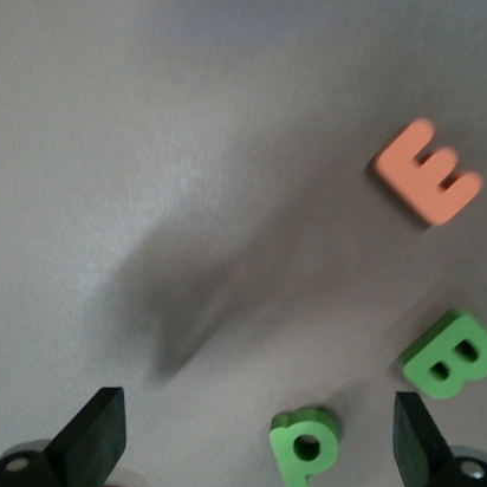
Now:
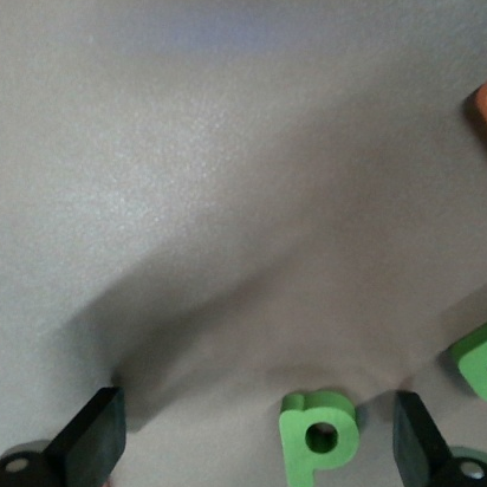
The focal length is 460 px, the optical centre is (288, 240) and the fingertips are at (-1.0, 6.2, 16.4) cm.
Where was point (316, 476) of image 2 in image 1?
[308, 481]
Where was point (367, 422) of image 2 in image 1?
[344, 430]
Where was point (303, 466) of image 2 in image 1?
[296, 473]
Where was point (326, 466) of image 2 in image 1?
[315, 471]
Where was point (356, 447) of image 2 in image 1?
[336, 453]
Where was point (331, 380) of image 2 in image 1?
[308, 397]
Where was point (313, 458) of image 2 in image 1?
[303, 465]
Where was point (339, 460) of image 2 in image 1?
[325, 465]
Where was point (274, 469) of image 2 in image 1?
[273, 476]
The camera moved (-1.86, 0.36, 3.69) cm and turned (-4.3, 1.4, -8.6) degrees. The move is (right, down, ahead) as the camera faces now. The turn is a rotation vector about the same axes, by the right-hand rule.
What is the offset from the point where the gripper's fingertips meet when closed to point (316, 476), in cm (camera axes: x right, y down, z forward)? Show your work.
In image 1: (308, 481)
Lens distortion: small
Corrected for the turn = (308, 481) rotated by (4.3, -1.4, 8.6) degrees = (264, 438)
Parallax in x = 264 - 316 = -52 px
Pixels from centre = 264 - 288 = -24 px
Depth = (focal length * move right - pixels from centre * move ahead) / parallax = (460 * (-1.86) - (-24) * 3.69) / (-52) = (-855.6 - (-88.56)) / (-52) = -767.04 / (-52) = 14.8 cm
Right of the camera = (x - centre x) * depth / focal length = (316 - 288) * 14.8 / 460 = 0.9 cm
Down from the camera = (y - centre y) * depth / focal length = (476 - 240) * 14.8 / 460 = 7.6 cm
From the fingertips = (right, down, depth) - fingertips = (0.9, 7.6, 14.8) - (-1.0, 6.2, 16.4) = (1.9, 1.4, -1.6) cm
Would closing now pinch that exact spot? maybe
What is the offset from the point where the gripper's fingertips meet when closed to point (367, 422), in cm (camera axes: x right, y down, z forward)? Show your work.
In image 1: (344, 430)
Lens distortion: small
Corrected for the turn = (344, 430) rotated by (4.3, -1.4, 8.6) degrees = (306, 396)
Parallax in x = 306 - 367 = -61 px
Pixels from centre = 306 - 288 = 18 px
Depth = (focal length * move right - pixels from centre * move ahead) / parallax = (460 * (-1.86) - 18 * 3.69) / (-61) = (-855.6 - 66.42) / (-61) = -922.02 / (-61) = 15.1 cm
Right of the camera = (x - centre x) * depth / focal length = (367 - 288) * 15.1 / 460 = 2.6 cm
Down from the camera = (y - centre y) * depth / focal length = (422 - 240) * 15.1 / 460 = 6.0 cm
From the fingertips = (right, down, depth) - fingertips = (2.6, 6.0, 15.1) - (-1.0, 6.2, 16.4) = (3.6, -0.2, -1.3) cm
Would closing now pinch that exact spot? maybe
